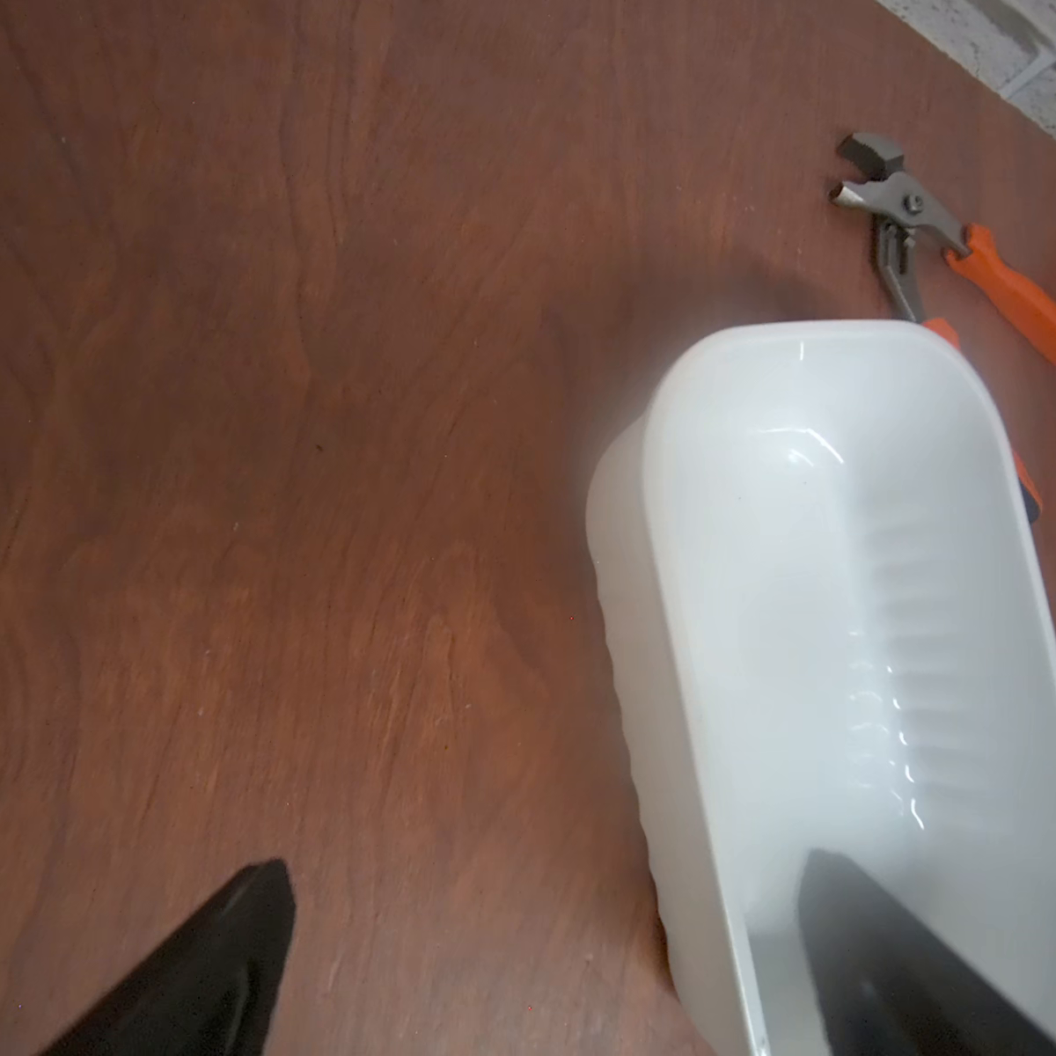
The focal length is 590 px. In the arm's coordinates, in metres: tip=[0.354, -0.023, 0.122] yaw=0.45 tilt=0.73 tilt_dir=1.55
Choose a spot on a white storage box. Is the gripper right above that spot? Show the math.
White storage box: pixel (836, 657)
Spot straight below the gripper: (430, 748)
Error right in the image ~ 0.181 m
Error up in the image ~ 0.025 m
Image right, in the arm's axes = (cos(yaw), sin(yaw)) = (cos(0.45), sin(0.45)) = (0.900, 0.435)
Image up, in the arm's axes = (-sin(yaw), cos(yaw)) = (-0.435, 0.900)
Move = error right * image right + error up * image up = 0.181 * (0.900, 0.435) + 0.025 * (-0.435, 0.900) = (0.152, 0.101) m
Goal = tip + move = (0.354, -0.023) + (0.152, 0.101) = (0.506, 0.078) m
Length of the move = sqrt(0.152**2 + 0.101**2) = 0.182 m
Lined up (within 0.02 m)? 0.182 >= 0.02, so no
